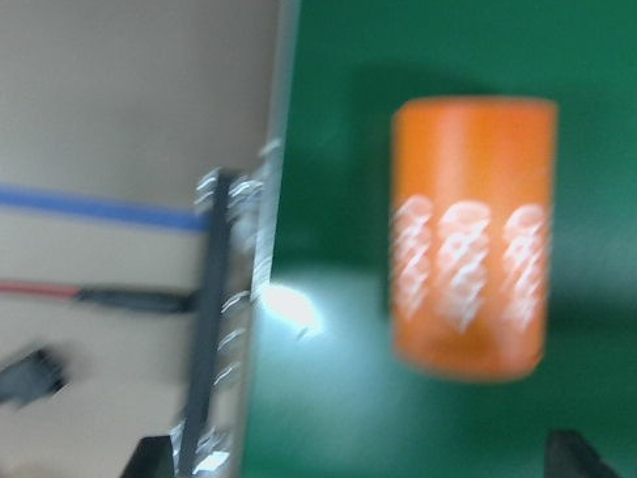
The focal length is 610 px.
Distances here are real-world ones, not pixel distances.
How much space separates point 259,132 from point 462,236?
0.125 m

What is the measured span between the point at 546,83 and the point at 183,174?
159mm

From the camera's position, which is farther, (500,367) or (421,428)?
(421,428)

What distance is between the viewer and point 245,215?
0.235 meters

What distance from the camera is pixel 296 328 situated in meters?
0.217

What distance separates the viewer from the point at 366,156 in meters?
0.209

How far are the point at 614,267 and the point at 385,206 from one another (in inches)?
3.30

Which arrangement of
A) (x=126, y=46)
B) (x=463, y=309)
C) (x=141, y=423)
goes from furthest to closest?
(x=141, y=423) > (x=126, y=46) > (x=463, y=309)

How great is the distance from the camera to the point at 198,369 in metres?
0.232

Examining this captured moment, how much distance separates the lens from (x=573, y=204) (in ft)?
0.696

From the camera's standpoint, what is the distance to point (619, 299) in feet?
0.711

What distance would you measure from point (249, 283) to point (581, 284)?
0.121 meters

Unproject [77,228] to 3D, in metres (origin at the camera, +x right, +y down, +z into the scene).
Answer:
(-0.113, -0.005, 0.281)

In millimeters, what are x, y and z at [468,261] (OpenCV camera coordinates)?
(46, 7, 187)

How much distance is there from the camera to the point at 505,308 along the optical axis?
0.619 ft

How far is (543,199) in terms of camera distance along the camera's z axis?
0.193 metres

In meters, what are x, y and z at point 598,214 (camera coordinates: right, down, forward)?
(0.098, -0.009, 0.212)

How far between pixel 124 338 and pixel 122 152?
0.291ft

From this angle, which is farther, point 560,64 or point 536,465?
point 536,465

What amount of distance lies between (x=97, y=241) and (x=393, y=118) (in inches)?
6.13

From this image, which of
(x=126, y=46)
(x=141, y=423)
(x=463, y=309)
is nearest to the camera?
(x=463, y=309)

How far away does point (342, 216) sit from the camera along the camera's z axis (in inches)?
8.33

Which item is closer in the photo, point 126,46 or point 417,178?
point 417,178
